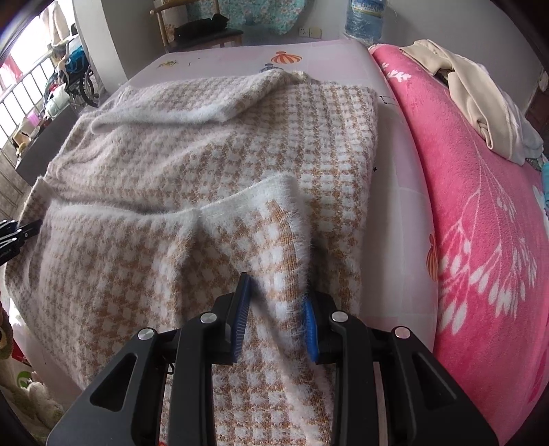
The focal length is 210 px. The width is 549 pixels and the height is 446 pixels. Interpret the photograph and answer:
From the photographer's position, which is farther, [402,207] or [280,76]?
[280,76]

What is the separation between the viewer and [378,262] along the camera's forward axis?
12.9 centimetres

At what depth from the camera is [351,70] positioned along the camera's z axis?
0.252m

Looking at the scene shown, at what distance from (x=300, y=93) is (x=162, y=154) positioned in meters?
0.145

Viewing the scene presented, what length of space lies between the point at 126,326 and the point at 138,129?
18.2cm

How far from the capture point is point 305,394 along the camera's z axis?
3.15 inches

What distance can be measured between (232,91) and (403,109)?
0.233m

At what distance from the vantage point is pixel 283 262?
9.8cm

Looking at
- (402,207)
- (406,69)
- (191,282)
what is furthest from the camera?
(406,69)

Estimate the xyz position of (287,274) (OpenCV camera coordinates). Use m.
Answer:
(0.007, 0.022, 0.096)

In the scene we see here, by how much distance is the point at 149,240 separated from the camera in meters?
0.123

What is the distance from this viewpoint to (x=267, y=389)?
9.6 centimetres

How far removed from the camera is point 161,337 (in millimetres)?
64

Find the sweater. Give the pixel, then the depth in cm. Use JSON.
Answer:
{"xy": [206, 154], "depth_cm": 14.4}

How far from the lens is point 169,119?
6.72 inches

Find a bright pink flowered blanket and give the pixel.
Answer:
(480, 240)

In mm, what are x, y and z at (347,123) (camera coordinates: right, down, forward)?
(71, -97, 173)

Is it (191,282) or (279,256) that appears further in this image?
(191,282)

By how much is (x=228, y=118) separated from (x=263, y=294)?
14.4cm
